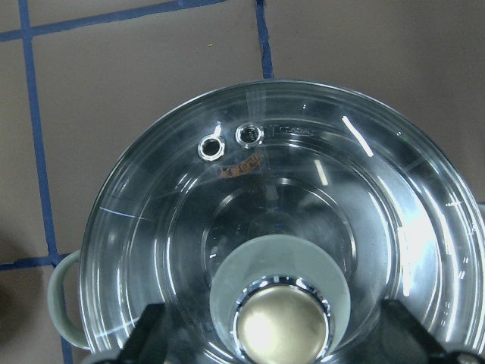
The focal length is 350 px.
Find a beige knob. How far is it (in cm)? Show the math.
Position in the image: (282, 325)
Edge pixels: (236, 324), (327, 324)
Apparent span = 327 − 236 = 91 px
Real span ≈ 3.8 cm
Distance from the camera = focal length × real span / apparent span = 350 × 3.8 / 91 = 14.6 cm
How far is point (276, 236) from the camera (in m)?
0.17
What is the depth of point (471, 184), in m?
0.33
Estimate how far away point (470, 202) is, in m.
0.20
